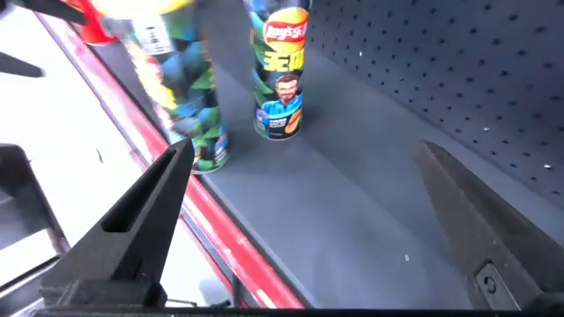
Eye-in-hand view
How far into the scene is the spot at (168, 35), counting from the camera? 0.190 m
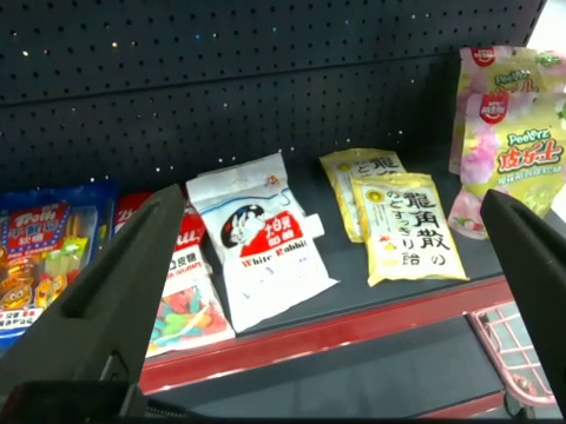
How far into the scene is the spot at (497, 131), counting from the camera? 0.454 m
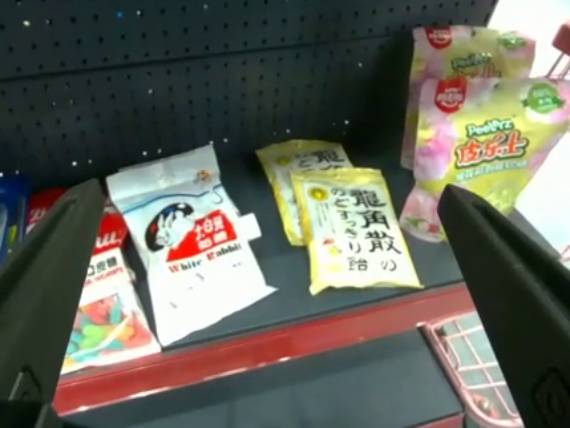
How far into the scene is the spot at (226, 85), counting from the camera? 0.566 m
